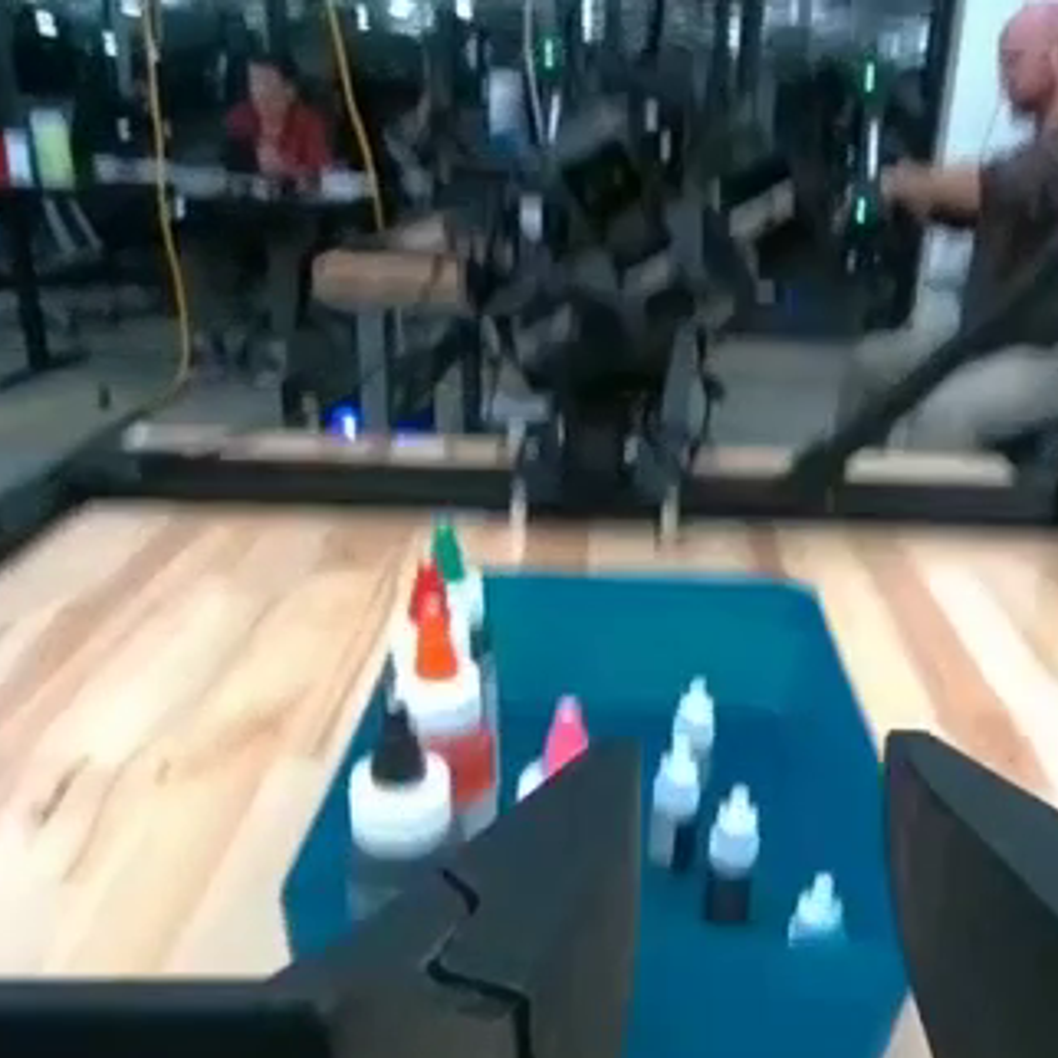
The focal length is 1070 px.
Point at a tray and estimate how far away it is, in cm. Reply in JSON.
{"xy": [757, 1013], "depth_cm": 30.4}
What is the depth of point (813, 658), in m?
0.48
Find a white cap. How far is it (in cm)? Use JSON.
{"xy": [399, 816], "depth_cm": 28.9}
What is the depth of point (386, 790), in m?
0.29
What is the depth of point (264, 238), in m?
3.89
